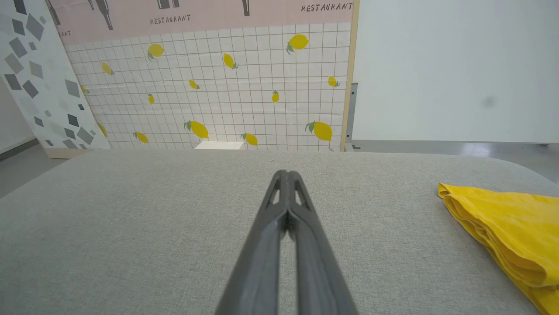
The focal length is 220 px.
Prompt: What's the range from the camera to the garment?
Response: About 23cm.

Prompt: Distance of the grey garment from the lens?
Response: This photo doesn't show any grey garment.

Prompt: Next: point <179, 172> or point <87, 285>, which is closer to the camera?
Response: Point <87, 285> is nearer the lens.

